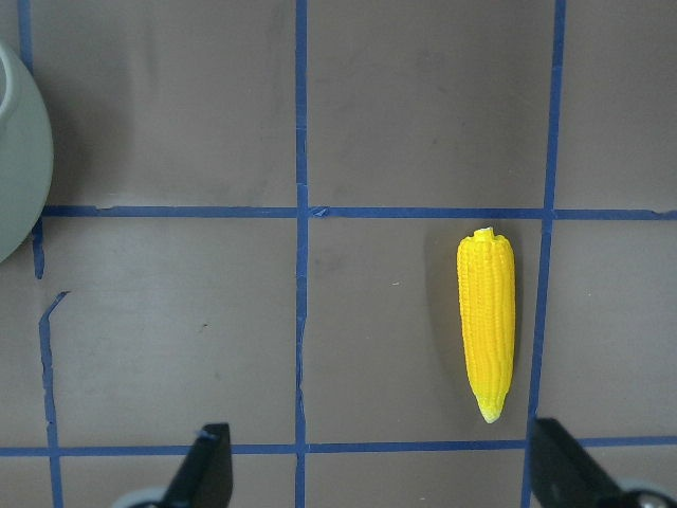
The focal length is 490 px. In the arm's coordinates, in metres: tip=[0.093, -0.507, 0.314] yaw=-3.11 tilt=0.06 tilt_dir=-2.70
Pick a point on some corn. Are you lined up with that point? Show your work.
Corn: pixel (485, 259)
Spot straight below the gripper: (337, 290)
Gap right in the picture ≈ 0.128 m
Gap up in the picture ≈ 0.030 m
Picture right, in the arm's axes = (cos(yaw), sin(yaw)) = (cos(-3.11), sin(-3.11)) = (-1.000, -0.032)
Picture up, in the arm's axes = (-sin(yaw), cos(yaw)) = (0.032, -1.000)
Move = gap right · picture right + gap up · picture up = 0.128 · (-1.000, -0.032) + 0.030 · (0.032, -1.000) = (-0.127, -0.034) m
New position = tip + move = (0.093, -0.507) + (-0.127, -0.034) = (-0.034, -0.541) m
Length of the move = √((-0.127)² + (-0.034)²) = 0.131 m
Lined up (within 0.02 m)? 0.131 ≥ 0.02, so no
